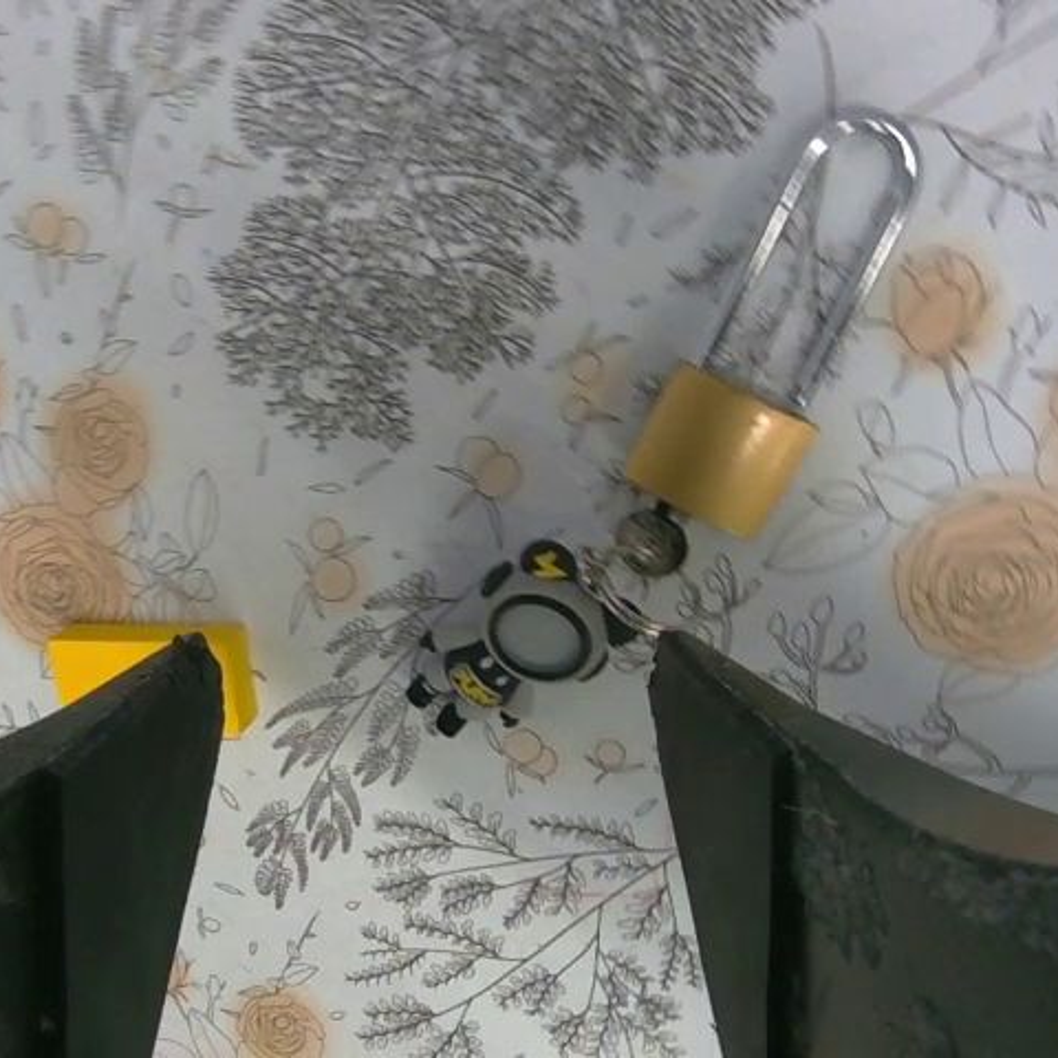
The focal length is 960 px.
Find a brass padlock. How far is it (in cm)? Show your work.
Pixel: (726, 439)
Opposite edges: (684, 512), (899, 122)
Span in the image = √((899 - 684)² + (512 - 122)²) = 445 px
Real span ≈ 8.1 cm
Depth = focal length · real span / span in the image = 960 · 8.1 / 445 = 17.5 cm
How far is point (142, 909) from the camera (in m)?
0.11
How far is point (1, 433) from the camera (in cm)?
23.9
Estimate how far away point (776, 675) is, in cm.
20.7
